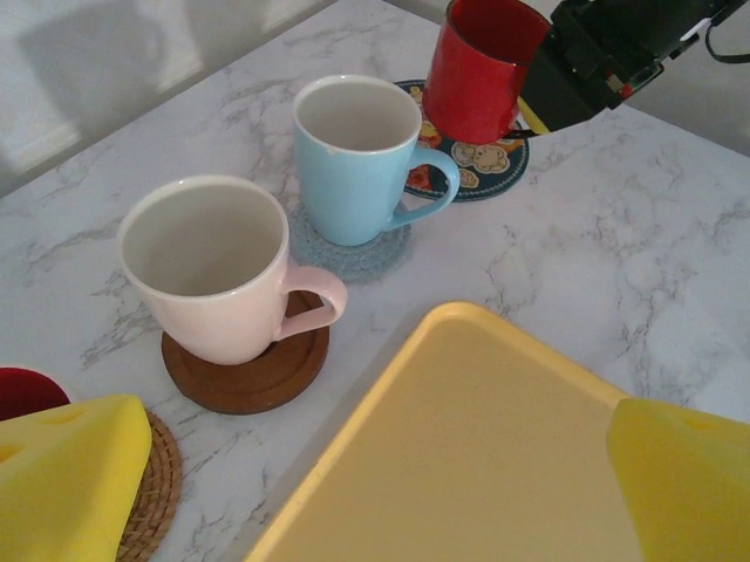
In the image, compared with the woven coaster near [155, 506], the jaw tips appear higher.
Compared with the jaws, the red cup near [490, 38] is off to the right.
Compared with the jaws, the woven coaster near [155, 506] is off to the left.
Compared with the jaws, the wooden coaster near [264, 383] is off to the left.
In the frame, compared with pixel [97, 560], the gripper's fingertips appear higher.
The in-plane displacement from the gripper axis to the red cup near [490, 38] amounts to 8.7cm to the right and 6.1cm up.
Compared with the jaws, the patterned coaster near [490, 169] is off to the right.
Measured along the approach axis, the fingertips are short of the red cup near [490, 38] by 35.0cm.
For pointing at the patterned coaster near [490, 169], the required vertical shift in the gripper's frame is down.
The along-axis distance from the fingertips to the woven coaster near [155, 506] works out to 8.4cm.
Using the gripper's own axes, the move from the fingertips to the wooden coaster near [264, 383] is 7.3cm to the left, 12.8cm down and 15.0cm forward.
